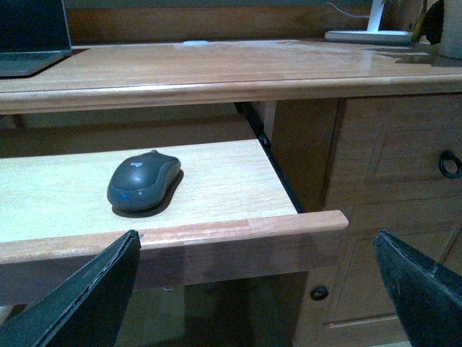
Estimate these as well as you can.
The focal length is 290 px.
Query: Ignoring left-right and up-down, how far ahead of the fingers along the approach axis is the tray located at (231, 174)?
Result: Roughly 8.1 in.
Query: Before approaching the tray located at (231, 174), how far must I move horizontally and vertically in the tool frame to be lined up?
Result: Left 0.3 in and down 3.5 in.
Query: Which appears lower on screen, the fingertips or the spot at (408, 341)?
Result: The spot at (408, 341).
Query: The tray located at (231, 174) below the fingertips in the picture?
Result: No.
